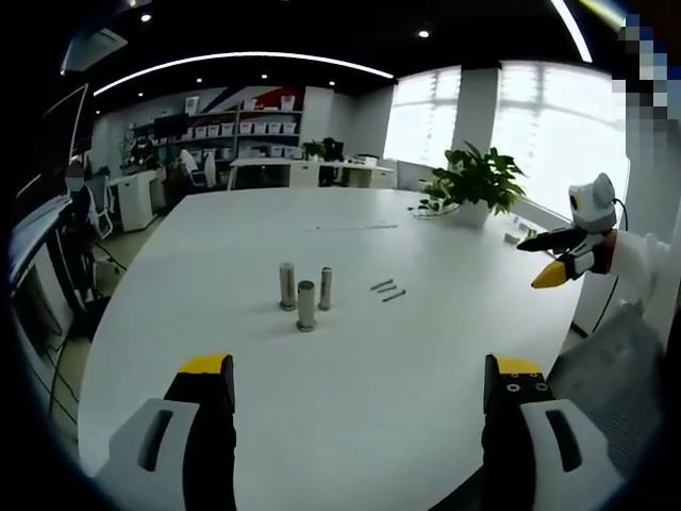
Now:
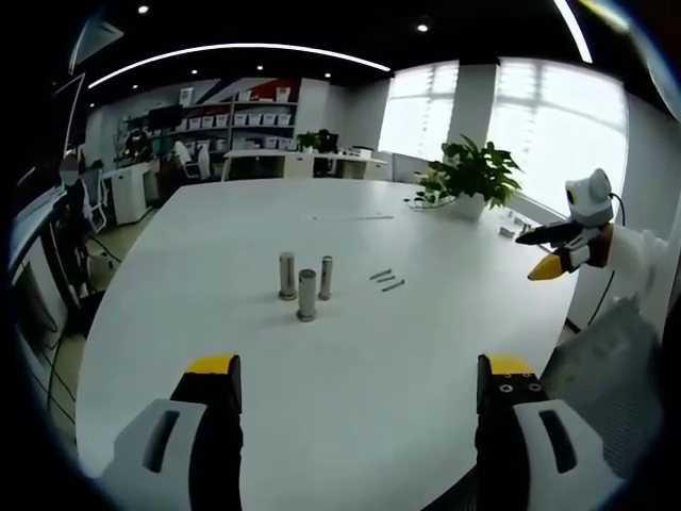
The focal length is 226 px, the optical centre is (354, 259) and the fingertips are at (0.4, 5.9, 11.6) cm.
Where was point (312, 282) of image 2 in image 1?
[310, 293]
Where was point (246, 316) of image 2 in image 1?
[246, 325]
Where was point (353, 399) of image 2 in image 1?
[351, 408]
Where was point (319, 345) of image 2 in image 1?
[319, 354]
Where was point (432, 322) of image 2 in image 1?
[433, 331]
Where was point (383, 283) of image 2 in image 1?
[384, 293]
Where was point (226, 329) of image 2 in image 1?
[226, 337]
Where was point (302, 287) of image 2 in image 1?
[301, 298]
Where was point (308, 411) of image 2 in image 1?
[304, 418]
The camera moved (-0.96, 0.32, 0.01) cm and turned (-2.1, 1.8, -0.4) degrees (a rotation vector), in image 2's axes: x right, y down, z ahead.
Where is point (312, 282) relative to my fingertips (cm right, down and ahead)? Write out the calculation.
Match in image 1: (310, 293)
Lens distortion: small
With the camera's turn undone = (310, 293) rotated by (2.1, -1.8, 0.4) degrees = (303, 284)
Parallax in x = 303 - 312 = -9 px, too small to triangulate
Depth ~ 24.7 cm
Right of the camera = (x - centre x) * depth / focal length = (312 - 354) * 24.7 / 226 = -4.6 cm
Down from the camera = (y - centre y) * depth / focal length = (282 - 259) * 24.7 / 226 = 2.5 cm
Offset = (right, down, depth) - fingertips = (-4.6, 2.5, 24.7) - (0.4, 5.9, 11.6) = (-5.0, -3.4, 13.1) cm
If I closed now, would that point be between the fingertips? no
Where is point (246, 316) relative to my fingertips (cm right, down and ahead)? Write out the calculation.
Match in image 1: (246, 325)
Lens distortion: too large to triangulate
Depth ~ 25.5 cm
Right of the camera ~ -13.7 cm
Down from the camera ~ 7.2 cm
Offset = (right, down, depth) - fingertips = (-13.7, 7.2, 25.5) - (0.4, 5.9, 11.6) = (-14.1, 1.3, 13.9) cm
If I closed now, would that point be between the fingertips? no
